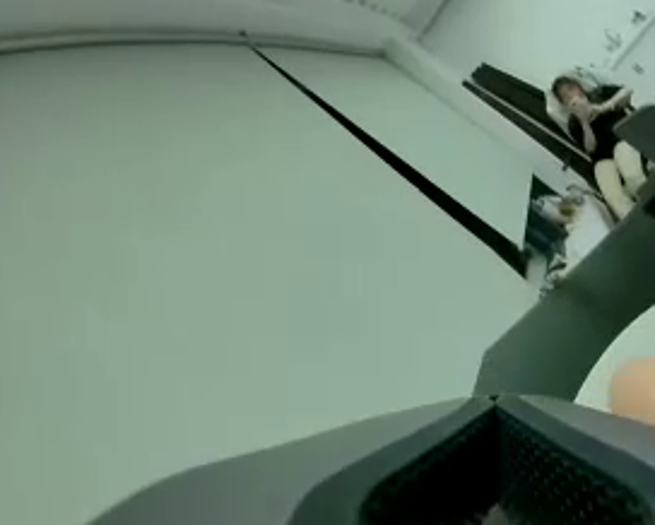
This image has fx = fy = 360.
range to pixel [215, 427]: 65.3 centimetres
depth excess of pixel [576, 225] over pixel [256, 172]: 87.8 centimetres
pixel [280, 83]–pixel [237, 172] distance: 87.5 centimetres
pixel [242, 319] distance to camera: 83.7 centimetres
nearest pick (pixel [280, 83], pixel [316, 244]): pixel [316, 244]
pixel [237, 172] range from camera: 117.7 centimetres
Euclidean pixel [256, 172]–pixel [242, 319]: 56.2 centimetres
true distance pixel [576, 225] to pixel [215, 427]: 244.3 centimetres
